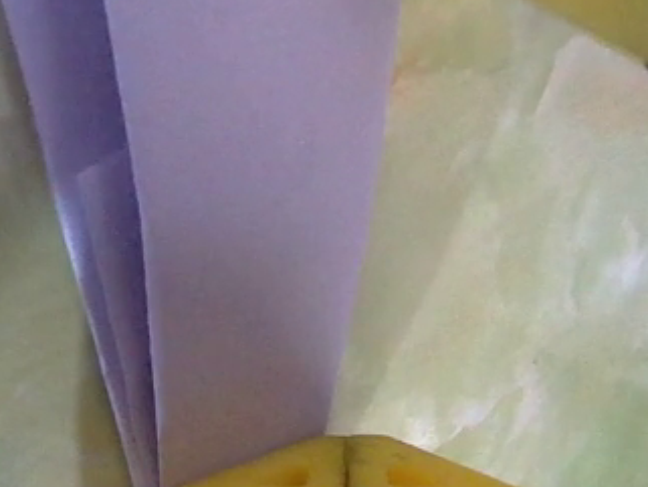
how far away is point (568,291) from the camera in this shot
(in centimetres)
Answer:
13.4 cm
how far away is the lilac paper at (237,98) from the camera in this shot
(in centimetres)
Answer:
7.3 cm
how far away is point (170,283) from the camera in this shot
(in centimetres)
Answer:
7.4 cm
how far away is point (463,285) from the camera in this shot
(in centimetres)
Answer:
10.9 cm
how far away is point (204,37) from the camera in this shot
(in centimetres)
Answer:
6.8 cm
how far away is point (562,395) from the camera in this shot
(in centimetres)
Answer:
14.3 cm
